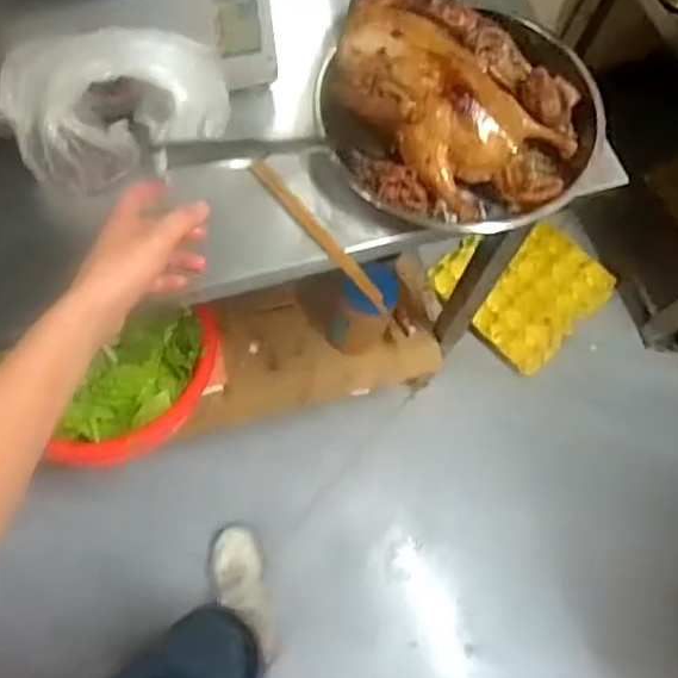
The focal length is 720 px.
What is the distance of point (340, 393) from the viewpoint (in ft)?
4.028

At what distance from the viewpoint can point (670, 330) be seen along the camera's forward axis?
4.947 ft

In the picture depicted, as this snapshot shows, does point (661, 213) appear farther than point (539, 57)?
Yes

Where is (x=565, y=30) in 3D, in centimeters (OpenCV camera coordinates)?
(42.3, -59.5, 140.1)

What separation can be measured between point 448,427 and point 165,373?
67.5 centimetres

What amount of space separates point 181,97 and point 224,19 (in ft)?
0.373

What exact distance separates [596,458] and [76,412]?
1.003m

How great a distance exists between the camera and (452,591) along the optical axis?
56.47 inches

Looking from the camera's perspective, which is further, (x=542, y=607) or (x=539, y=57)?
(x=542, y=607)

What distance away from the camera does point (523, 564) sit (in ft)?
4.709

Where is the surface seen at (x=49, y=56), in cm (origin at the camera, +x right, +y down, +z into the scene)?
(-26.0, -25.2, 59.9)

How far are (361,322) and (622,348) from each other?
2.017 ft

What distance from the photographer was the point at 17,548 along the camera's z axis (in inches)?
49.41

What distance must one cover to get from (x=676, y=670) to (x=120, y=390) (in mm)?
1120

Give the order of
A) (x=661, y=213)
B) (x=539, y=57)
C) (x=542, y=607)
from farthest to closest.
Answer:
(x=661, y=213) > (x=542, y=607) > (x=539, y=57)

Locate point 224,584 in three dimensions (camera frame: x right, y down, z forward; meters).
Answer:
(-0.206, 0.419, 1.248)

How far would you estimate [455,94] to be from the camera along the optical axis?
2.243ft

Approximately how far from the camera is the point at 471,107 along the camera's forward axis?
0.702 m

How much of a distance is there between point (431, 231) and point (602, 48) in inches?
33.41

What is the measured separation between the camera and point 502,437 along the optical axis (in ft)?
4.837

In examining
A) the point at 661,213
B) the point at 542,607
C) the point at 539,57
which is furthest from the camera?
the point at 661,213

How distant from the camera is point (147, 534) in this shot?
1346mm
